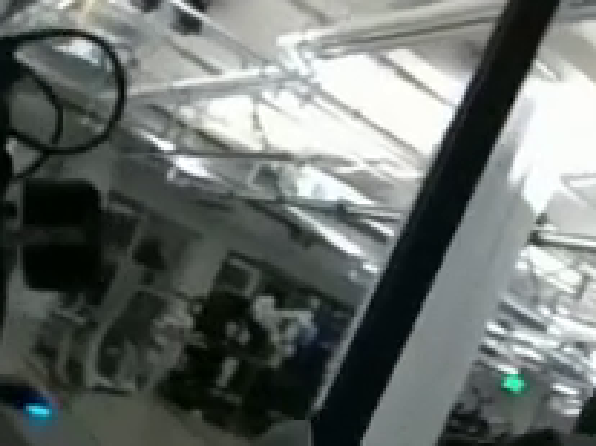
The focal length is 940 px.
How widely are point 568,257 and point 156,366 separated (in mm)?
2300

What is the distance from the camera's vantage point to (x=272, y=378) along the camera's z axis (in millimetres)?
5080

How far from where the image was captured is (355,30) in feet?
15.072

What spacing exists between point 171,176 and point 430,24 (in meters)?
1.771

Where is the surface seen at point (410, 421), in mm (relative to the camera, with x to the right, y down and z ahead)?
(520, 917, 4228)

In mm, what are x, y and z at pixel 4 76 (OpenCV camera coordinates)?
(-165, -82, 545)

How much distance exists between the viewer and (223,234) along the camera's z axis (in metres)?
5.195

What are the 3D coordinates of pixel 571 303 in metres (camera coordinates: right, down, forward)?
(1.480, 0.437, 4.957)

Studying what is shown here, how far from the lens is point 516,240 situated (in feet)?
14.310

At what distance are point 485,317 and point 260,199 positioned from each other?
4.983 ft

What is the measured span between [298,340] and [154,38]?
1.819m

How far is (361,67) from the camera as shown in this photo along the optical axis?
16.890ft

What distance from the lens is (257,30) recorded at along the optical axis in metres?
5.083

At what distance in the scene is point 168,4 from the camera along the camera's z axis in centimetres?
521.3

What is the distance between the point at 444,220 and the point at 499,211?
3.675 metres

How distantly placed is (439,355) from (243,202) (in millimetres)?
1523

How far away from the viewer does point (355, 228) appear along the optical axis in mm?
5248

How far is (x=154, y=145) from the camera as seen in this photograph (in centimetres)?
523.3
